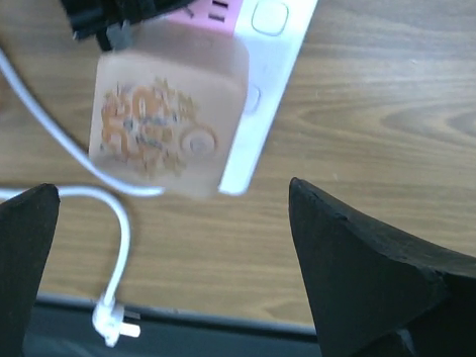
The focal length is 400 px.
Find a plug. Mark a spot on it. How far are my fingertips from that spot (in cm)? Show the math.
Where the fingertips would meet: pixel (171, 192), depth ≈ 14.9 cm
Plug: pixel (108, 315), depth ≈ 33.1 cm
Ahead = object depth - fingertip depth = 33.1 - 14.9 = 18.2 cm
Right of the fingertips ≈ -5.9 cm
Down from the fingertips ≈ 12.6 cm
Straight-line distance = sqrt(ahead^2 + right^2 + down^2) = sqrt(18.2^2 + (-5.9)^2 + 12.6^2) = 22.9 cm
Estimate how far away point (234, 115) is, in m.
0.153
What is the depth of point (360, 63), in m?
0.218
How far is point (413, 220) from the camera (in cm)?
25.9
